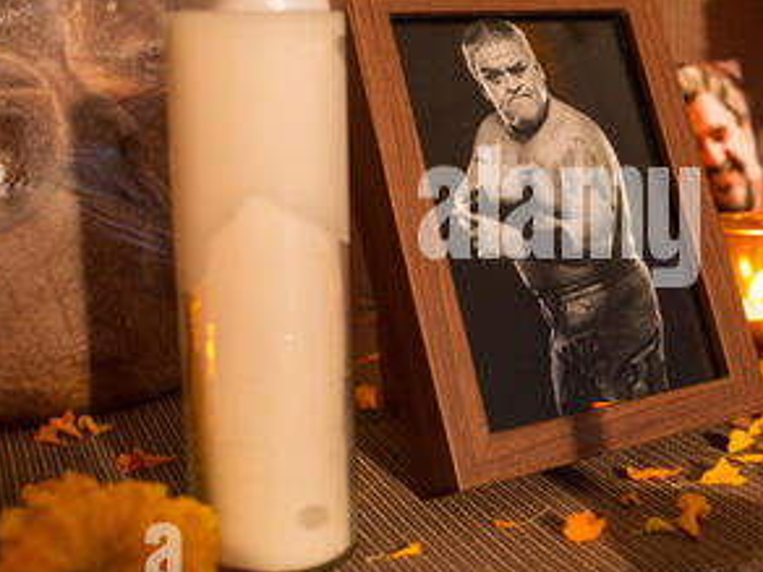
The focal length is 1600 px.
Q: In three-dimensional space, how far apart are the framed black and white photograph near (x=536, y=223) and the tall white candle near (x=262, y=257) (m)?
A: 0.139 meters
Q: Which sits in front relative to the camera, the tall white candle near (x=262, y=257) or the blurred photograph in background near (x=725, y=134)?
A: the tall white candle
Q: How far is the framed black and white photograph near (x=536, y=223) from me, looking through this camera (m)?
A: 0.627 meters
Q: How far off is the wooden picture frame from whoever took this picture (m)?
A: 0.589 meters
Q: The blurred photograph in background near (x=725, y=134) from the wooden picture frame near (x=432, y=283), distance (m)?
A: 0.329 meters
Q: depth of the point at (x=500, y=361)
Give it in m.
A: 0.603 meters
Q: What's the camera depth reading for the point at (x=82, y=225) (m)?
A: 0.649 meters
Q: How far does the point at (x=84, y=50) lie from the point of view of this shot (m)?
A: 0.644 meters
